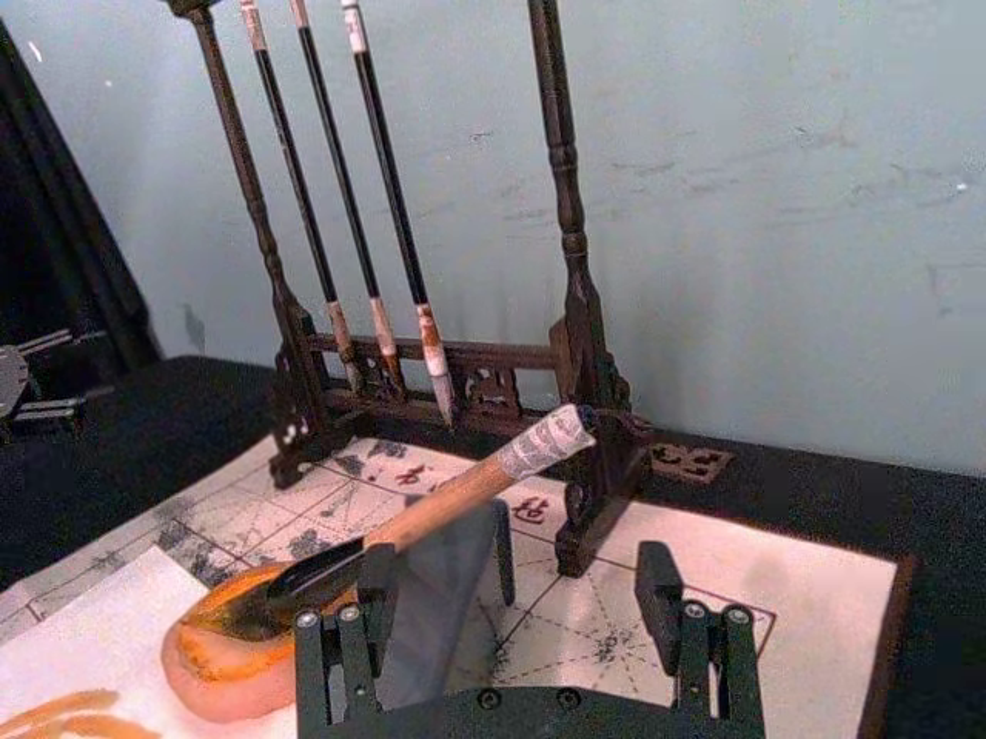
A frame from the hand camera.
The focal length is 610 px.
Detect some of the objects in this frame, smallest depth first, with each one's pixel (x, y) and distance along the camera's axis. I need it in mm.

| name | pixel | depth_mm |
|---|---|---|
| printed calligraphy mat | [818, 610] | 261 |
| wooden handle paintbrush | [228, 656] | 269 |
| white paper sheet | [110, 636] | 344 |
| dark wooden brush rack | [316, 413] | 477 |

